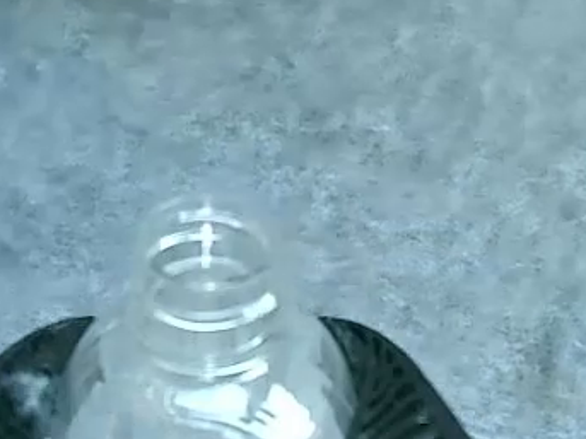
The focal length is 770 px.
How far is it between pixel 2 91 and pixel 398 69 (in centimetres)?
11.2

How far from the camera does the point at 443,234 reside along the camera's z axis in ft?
0.781

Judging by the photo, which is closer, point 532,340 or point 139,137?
point 139,137

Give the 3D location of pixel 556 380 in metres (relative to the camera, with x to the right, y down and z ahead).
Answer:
(0.084, 0.051, 0.257)

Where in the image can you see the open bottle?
[197, 433]

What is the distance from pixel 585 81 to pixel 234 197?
4.30 inches

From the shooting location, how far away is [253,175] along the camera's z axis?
0.732ft

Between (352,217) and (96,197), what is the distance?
76 millimetres

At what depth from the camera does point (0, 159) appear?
0.209 metres

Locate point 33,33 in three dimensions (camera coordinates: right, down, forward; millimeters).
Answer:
(-70, -50, 203)

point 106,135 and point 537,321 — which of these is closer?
point 106,135

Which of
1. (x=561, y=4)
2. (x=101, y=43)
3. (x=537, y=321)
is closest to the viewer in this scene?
(x=101, y=43)

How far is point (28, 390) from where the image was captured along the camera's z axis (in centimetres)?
10.2

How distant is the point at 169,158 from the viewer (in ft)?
0.713

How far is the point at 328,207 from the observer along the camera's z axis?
23.0 cm

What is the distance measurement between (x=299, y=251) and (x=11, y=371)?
135 mm

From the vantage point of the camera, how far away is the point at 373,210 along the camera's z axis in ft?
0.762

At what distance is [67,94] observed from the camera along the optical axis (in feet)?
0.682
